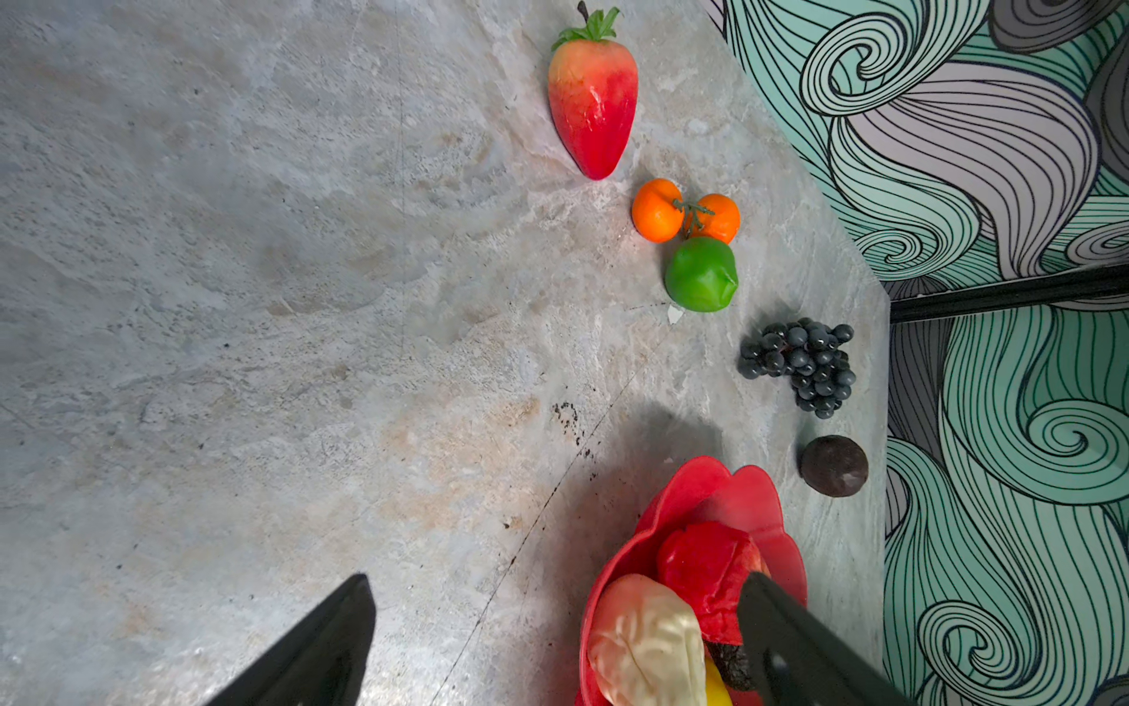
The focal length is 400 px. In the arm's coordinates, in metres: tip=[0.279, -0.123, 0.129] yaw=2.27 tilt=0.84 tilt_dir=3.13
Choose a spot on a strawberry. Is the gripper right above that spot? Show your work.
Strawberry: pixel (592, 105)
Where the gripper would land: (401, 505)
Gap right in the image ≈ 0.089 m
Gap up in the image ≈ 0.216 m
Image right, in the arm's axes = (cos(yaw), sin(yaw)) = (cos(2.27), sin(2.27)) = (-0.644, 0.765)
Image up, in the arm's axes = (-sin(yaw), cos(yaw)) = (-0.765, -0.644)
Move = gap right × image right + gap up × image up = 0.089 × (-0.644, 0.765) + 0.216 × (-0.765, -0.644) = (-0.223, -0.071) m
Target = tip + move = (0.279, -0.123) + (-0.223, -0.071) = (0.056, -0.194) m
Distance to move = √((-0.223)² + (-0.071)²) = 0.234 m
Lined up (within 0.02 m)? 0.234 ≥ 0.02, so no
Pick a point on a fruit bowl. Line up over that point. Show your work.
Fruit bowl: pixel (707, 482)
Where the gripper would land: (401, 505)
Gap right in the image ≈ 0.195 m
Gap up in the image ≈ -0.002 m
Image right, in the arm's axes = (cos(yaw), sin(yaw)) = (cos(2.27), sin(2.27)) = (-0.644, 0.765)
Image up, in the arm's axes = (-sin(yaw), cos(yaw)) = (-0.765, -0.644)
Move = gap right × image right + gap up × image up = 0.195 × (-0.644, 0.765) + (-0.002) × (-0.765, -0.644) = (-0.124, 0.150) m
Target = tip + move = (0.279, -0.123) + (-0.124, 0.150) = (0.155, 0.027) m
Distance to move = √((-0.124)² + 0.150²) = 0.195 m
Already lined up (within 0.02 m)? 0.195 ≥ 0.02, so no
